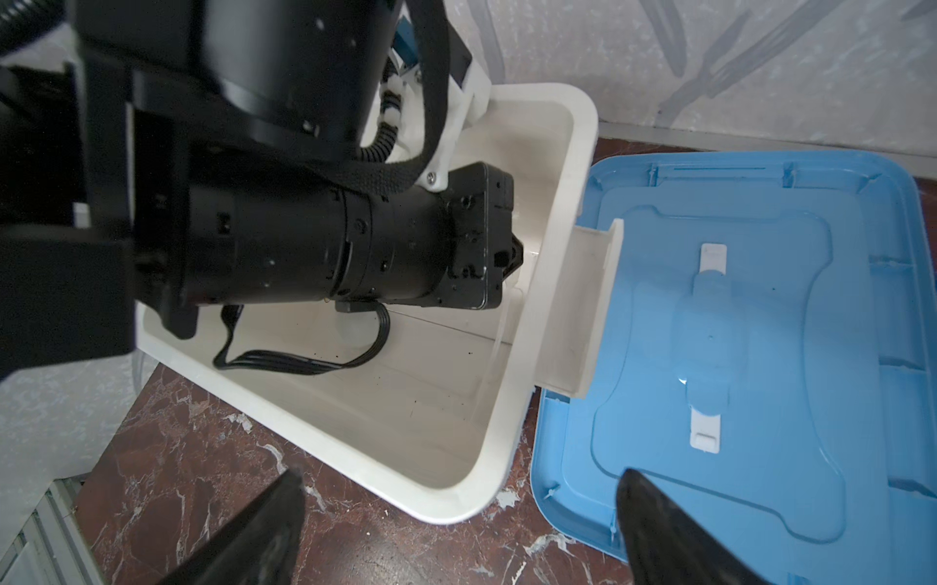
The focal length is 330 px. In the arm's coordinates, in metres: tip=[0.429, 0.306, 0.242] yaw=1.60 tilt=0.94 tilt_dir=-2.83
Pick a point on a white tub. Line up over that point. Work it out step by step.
White tub: at (457, 506)
Spot straight below the gripper: (499, 471)
Offset right in the picture ≈ -0.020 m
Offset up in the picture ≈ -0.012 m
Picture right, in the arm's axes = (cos(yaw), sin(yaw)) = (cos(1.60), sin(1.60)) = (-0.029, 1.000)
Picture up, in the arm's axes = (-sin(yaw), cos(yaw)) = (-1.000, -0.029)
Move = offset right × picture right + offset up × picture up = -0.020 × (-0.029, 1.000) + (-0.012) × (-1.000, -0.029) = (0.013, -0.020) m
New position = tip + move = (0.429, 0.306) + (0.013, -0.020) = (0.442, 0.286) m
Length of the move = √(0.013² + (-0.020)²) = 0.024 m
Lined up before the move (within 0.02 m)? 0.024 ≥ 0.02, so no
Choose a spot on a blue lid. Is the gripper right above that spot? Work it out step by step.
Blue lid: at (735, 355)
Spot straight below the gripper: (499, 471)
Offset right in the picture ≈ 0.159 m
Offset up in the picture ≈ 0.072 m
Picture right, in the arm's axes = (cos(yaw), sin(yaw)) = (cos(1.60), sin(1.60)) = (-0.029, 1.000)
Picture up, in the arm's axes = (-sin(yaw), cos(yaw)) = (-1.000, -0.029)
Move = offset right × picture right + offset up × picture up = 0.159 × (-0.029, 1.000) + 0.072 × (-1.000, -0.029) = (-0.077, 0.157) m
New position = tip + move = (0.429, 0.306) + (-0.077, 0.157) = (0.352, 0.463) m
Length of the move = √((-0.077)² + 0.157²) = 0.175 m
Lined up (within 0.02 m)? 0.175 ≥ 0.02, so no
